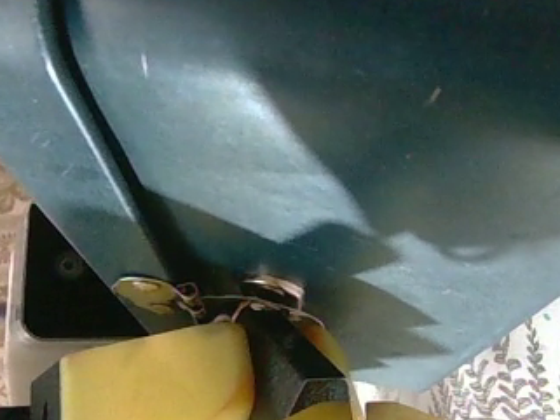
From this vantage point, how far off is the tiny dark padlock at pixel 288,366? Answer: 4.1 inches
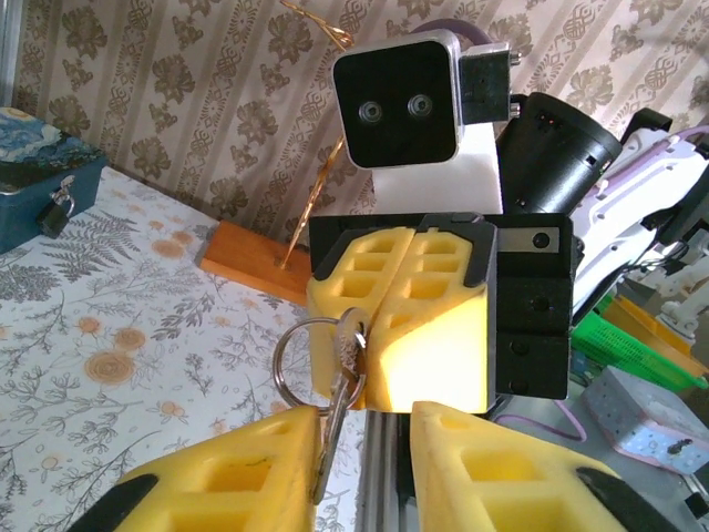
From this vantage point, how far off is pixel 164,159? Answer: 28.2 inches
